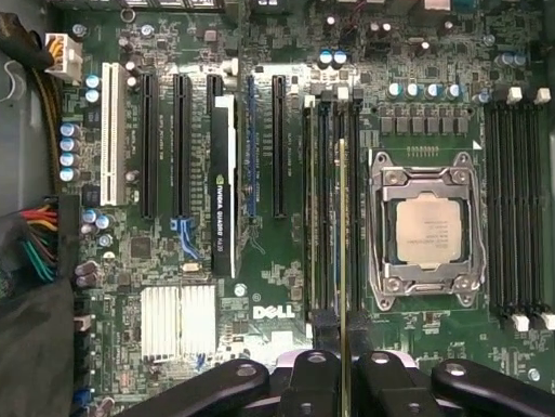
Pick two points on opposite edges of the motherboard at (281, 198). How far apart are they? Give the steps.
True size ≈ 30.5 cm
Endpoints: (82, 206), (548, 188)
Size in pixels = √((548 − 82)² + (206 − 188)²) = 466 px
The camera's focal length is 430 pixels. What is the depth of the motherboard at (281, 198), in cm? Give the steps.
Distance from the camera = focal length × true size ÷ size in pixels = 430 × 30.5 ÷ 466 = 28.1 cm
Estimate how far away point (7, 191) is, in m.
0.222
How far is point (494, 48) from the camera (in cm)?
29.7
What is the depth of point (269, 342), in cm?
27.2
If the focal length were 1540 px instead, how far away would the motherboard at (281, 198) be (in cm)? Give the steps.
Distance from the camera = focal length × true size ÷ size in pixels = 1540 × 30.5 ÷ 466 = 100.8 cm
